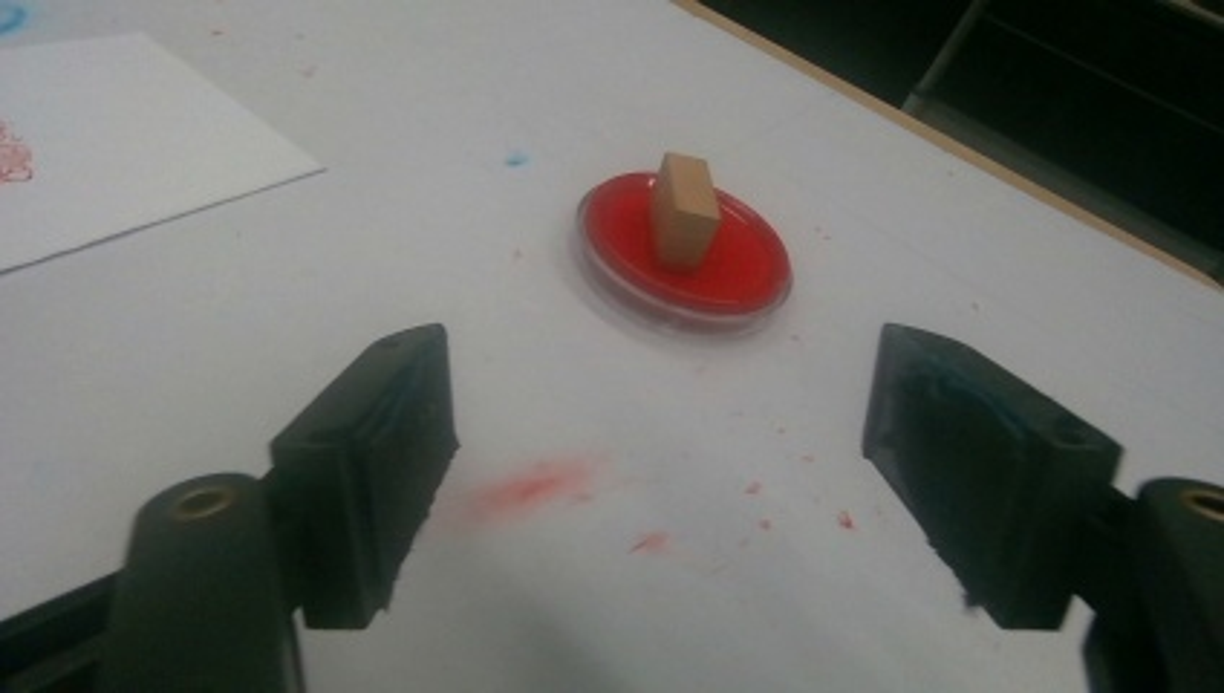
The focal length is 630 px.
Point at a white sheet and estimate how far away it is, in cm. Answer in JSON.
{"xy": [102, 137], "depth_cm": 19.9}
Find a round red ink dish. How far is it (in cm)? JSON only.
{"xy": [752, 267], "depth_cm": 21.9}
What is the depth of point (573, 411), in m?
0.174
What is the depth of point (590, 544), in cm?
14.8
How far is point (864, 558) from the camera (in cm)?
16.7
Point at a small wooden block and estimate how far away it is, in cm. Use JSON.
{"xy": [685, 212], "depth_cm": 18.9}
